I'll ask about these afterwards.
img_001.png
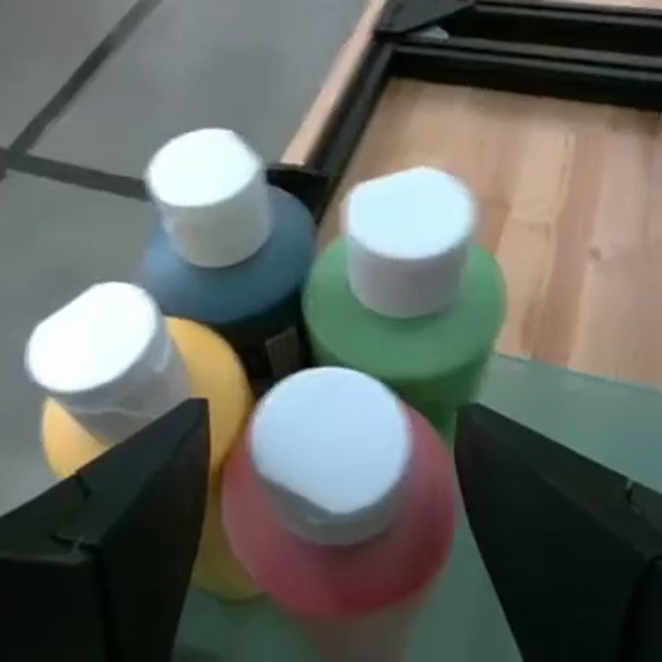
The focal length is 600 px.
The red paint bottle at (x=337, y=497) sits 0.015m from the gripper's fingertips.
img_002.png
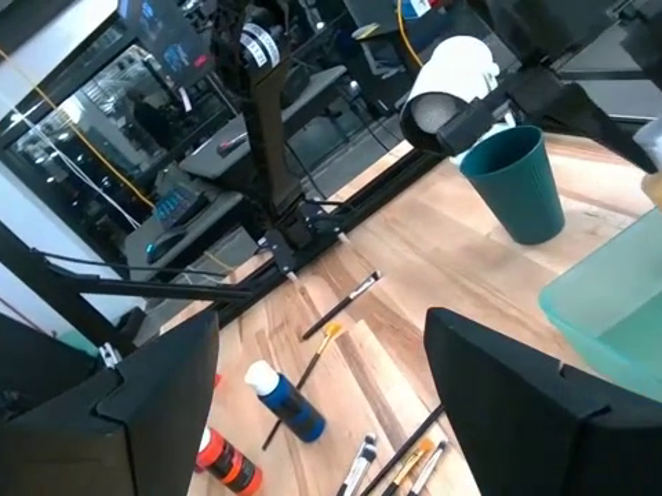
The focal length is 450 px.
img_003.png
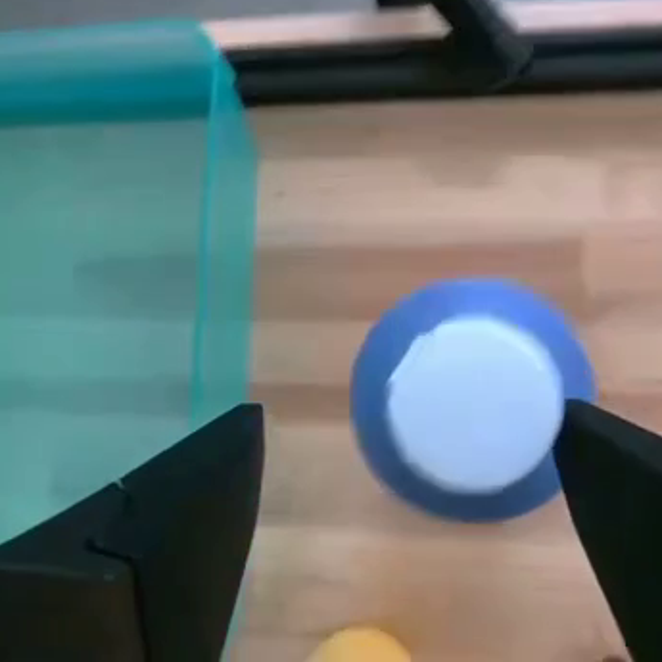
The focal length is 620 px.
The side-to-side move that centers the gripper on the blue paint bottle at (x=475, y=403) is 0.007m right.
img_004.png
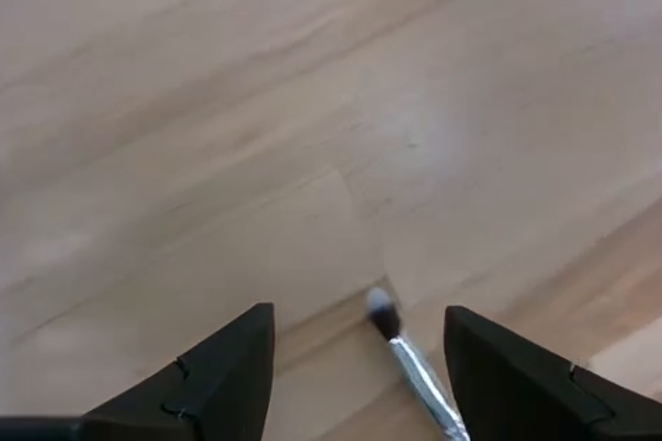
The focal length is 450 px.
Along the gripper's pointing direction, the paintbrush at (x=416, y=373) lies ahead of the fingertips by 0.008m.
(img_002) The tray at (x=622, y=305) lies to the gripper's right.
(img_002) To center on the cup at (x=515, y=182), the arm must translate right.
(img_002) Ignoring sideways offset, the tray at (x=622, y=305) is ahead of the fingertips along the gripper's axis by 0.215m.
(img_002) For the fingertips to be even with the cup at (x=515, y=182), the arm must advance 0.325m.
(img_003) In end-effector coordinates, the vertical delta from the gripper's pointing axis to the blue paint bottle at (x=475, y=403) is 0.009m up.
